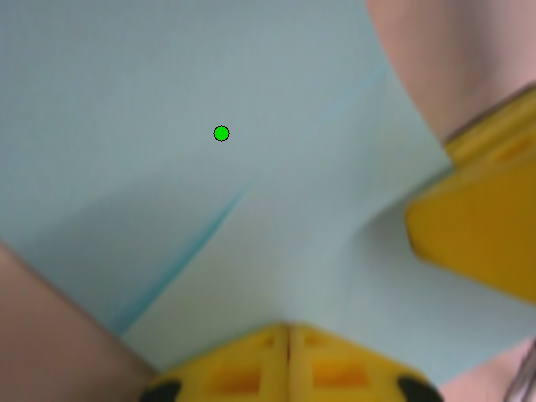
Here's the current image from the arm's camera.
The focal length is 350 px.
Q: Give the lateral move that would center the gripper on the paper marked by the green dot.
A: left: 1.5 centimeters
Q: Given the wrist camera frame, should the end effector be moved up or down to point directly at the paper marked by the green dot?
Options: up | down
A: up
